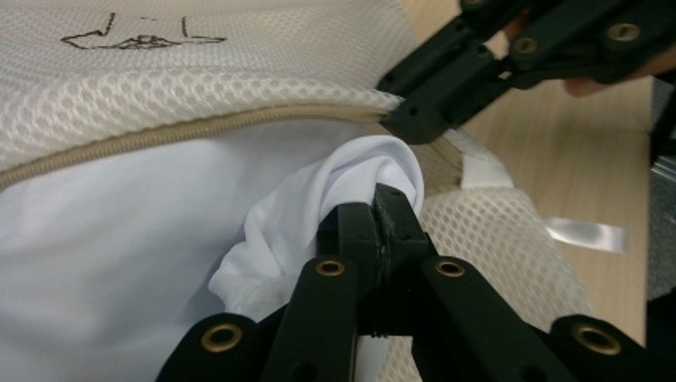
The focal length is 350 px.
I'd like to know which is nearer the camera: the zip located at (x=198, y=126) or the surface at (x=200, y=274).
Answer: The zip located at (x=198, y=126)
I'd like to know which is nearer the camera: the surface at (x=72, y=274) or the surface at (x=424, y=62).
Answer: The surface at (x=72, y=274)
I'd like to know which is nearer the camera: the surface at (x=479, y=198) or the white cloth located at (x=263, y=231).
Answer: The white cloth located at (x=263, y=231)
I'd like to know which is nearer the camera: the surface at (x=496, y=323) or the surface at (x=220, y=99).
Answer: The surface at (x=496, y=323)
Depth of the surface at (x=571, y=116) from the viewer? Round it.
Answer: 24cm
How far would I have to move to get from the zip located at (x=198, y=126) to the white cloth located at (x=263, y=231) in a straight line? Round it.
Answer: 3cm
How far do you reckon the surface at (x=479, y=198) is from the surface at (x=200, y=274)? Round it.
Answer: 10cm
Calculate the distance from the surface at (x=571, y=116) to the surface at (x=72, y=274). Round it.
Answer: 28cm
